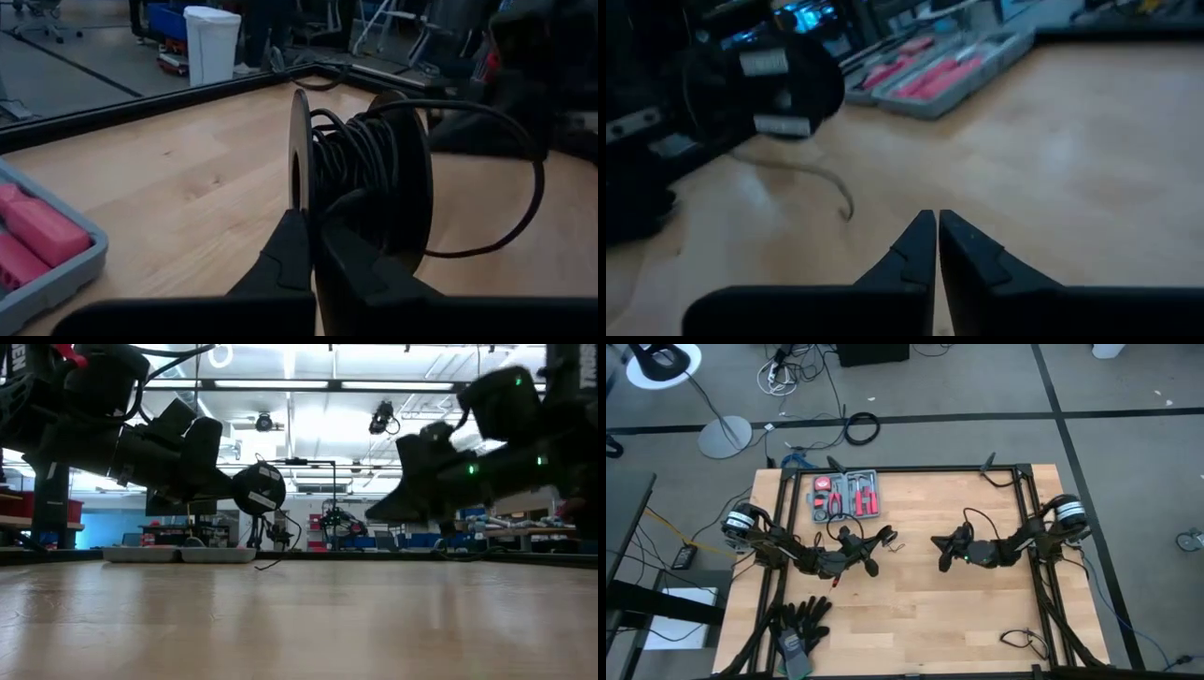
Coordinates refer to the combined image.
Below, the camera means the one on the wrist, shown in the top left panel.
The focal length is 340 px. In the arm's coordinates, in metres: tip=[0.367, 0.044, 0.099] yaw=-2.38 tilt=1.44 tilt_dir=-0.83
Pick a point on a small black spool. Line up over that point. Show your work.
Small black spool: pixel (360, 172)
Going straight down, the gripper lands at: (315, 229)
Gap right in the image ≈ 0.013 m
Gap up in the image ≈ 0.017 m
Image right, in the arm's axes = (cos(yaw), sin(yaw)) = (cos(-2.38), sin(-2.38)) = (-0.724, -0.690)
Image up, in the arm's axes = (-sin(yaw), cos(yaw)) = (0.690, -0.724)
Move = gap right * image right + gap up * image up = 0.013 * (-0.724, -0.690) + 0.017 * (0.690, -0.724) = (0.002, -0.021) m
Goal = tip + move = (0.367, 0.044) + (0.002, -0.021) = (0.369, 0.023) m
Length of the move = sqrt(0.002^2 + (-0.021)^2) = 0.021 m
Already lined up (within 0.02 m)? 0.021 >= 0.02, so no
